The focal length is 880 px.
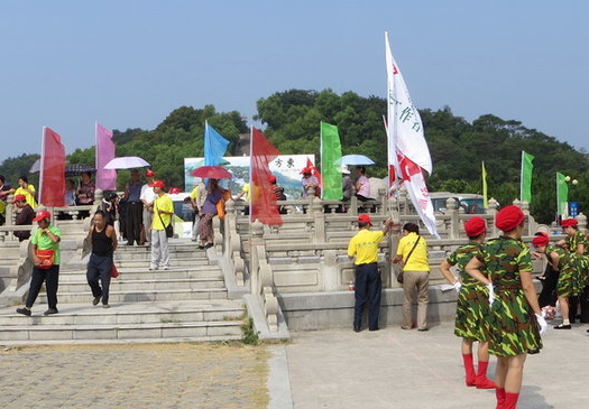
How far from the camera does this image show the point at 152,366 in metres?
10.8

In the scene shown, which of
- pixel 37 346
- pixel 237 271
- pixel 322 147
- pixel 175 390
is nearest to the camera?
pixel 175 390

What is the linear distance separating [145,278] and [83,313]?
2350mm

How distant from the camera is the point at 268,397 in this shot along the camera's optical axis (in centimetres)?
872

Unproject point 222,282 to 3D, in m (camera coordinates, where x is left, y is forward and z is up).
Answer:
(1.28, 15.68, -1.39)

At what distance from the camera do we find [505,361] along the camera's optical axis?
7397 mm

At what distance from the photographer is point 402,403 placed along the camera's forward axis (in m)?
8.31

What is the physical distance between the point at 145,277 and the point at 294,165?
43.1 metres

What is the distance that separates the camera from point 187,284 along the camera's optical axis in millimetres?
15579

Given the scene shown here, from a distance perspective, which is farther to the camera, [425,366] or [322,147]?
[322,147]

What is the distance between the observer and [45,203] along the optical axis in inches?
704

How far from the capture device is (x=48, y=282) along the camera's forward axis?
44.5 ft

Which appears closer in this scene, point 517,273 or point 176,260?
point 517,273

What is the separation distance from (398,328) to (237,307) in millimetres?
2554

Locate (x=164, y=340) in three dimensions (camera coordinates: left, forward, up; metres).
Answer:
(1.90, 12.87, -1.98)

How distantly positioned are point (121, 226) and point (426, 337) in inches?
347

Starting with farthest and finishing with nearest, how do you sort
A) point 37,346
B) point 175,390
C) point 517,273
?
point 37,346
point 175,390
point 517,273

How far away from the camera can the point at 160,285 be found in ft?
51.3

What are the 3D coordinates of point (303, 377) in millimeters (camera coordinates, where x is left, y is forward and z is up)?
(-99, 9932, -1933)

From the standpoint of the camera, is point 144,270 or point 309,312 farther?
point 144,270

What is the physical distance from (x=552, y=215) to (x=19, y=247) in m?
48.4

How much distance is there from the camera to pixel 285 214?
2189cm

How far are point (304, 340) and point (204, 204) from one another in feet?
19.8
